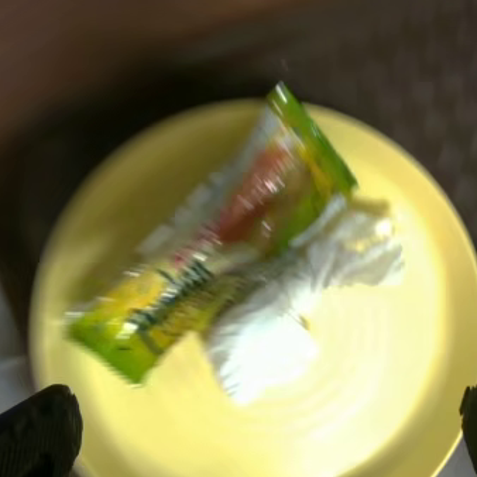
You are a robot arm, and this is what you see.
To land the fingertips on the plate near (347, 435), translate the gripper 36 millimeters right, 96 millimeters down and 78 millimeters forward.
